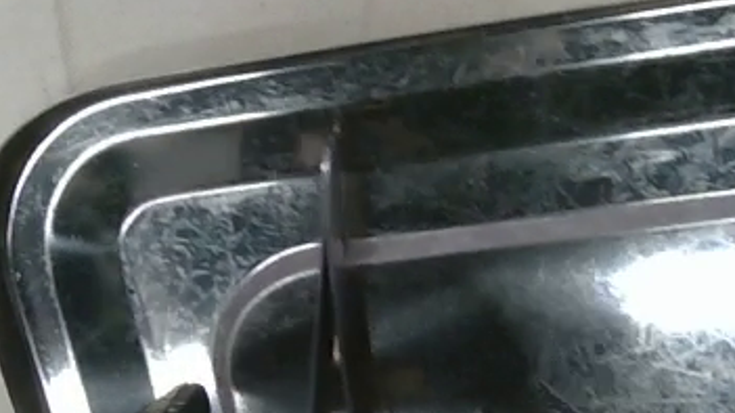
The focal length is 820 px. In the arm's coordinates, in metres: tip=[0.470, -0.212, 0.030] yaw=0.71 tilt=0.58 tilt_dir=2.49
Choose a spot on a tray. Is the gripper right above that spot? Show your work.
Tray: at (708, 294)
Spot straight below the gripper: (369, 376)
Error right in the picture: about 0.061 m
Error up in the picture: about 0.019 m
Picture right, in the arm's axes = (cos(yaw), sin(yaw)) = (cos(0.71), sin(0.71)) = (0.758, 0.652)
Picture up, in the arm's axes = (-sin(yaw), cos(yaw)) = (-0.652, 0.758)
Move = error right * picture right + error up * picture up = 0.061 * (0.758, 0.652) + 0.019 * (-0.652, 0.758) = (0.034, 0.054) m
Target = tip + move = (0.470, -0.212) + (0.034, 0.054) = (0.504, -0.158) m
Distance to move = sqrt(0.034^2 + 0.054^2) = 0.064 m
Lined up (within 0.02 m)? 0.064 >= 0.02, so no
